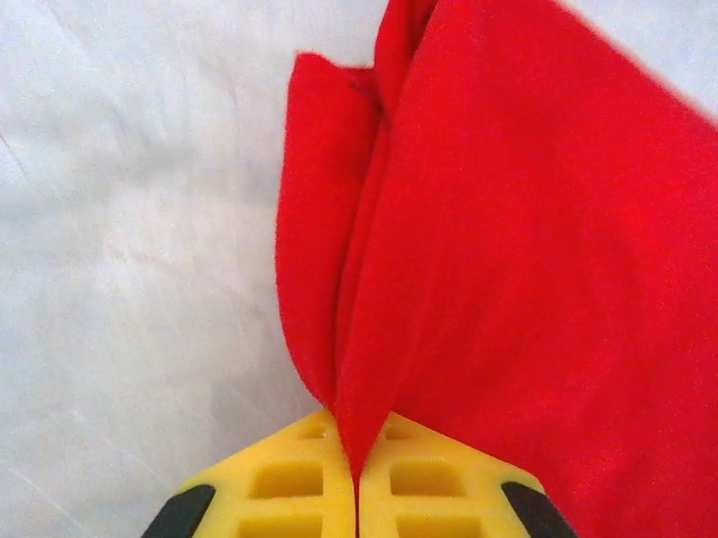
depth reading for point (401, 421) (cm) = 8.3
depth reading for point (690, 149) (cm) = 15.7
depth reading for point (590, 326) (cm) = 14.7
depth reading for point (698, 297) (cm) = 15.3
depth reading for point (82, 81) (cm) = 13.5
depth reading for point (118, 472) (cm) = 12.8
